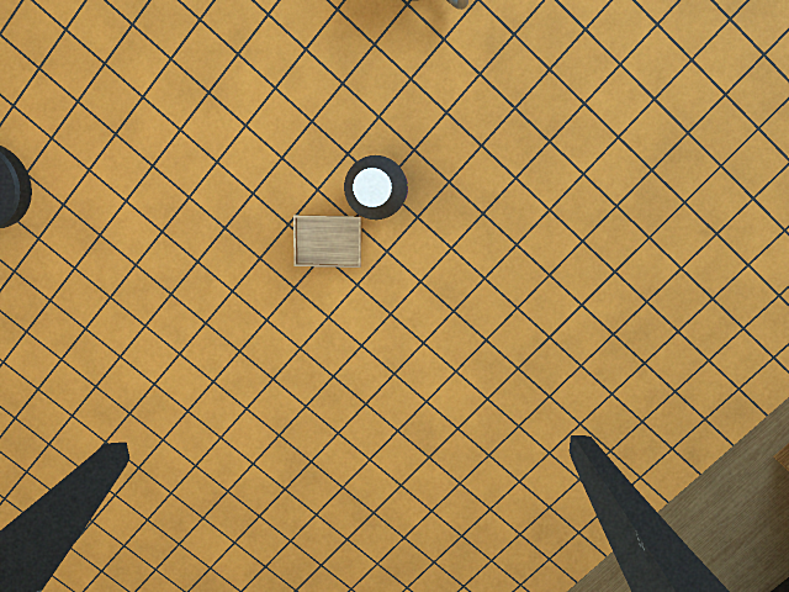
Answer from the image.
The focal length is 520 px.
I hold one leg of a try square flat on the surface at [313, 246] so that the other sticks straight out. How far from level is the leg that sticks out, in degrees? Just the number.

90

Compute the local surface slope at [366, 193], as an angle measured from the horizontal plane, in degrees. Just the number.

0

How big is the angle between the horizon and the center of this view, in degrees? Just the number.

79

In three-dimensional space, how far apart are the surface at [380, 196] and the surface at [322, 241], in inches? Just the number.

6

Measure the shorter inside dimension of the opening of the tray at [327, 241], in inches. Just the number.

2

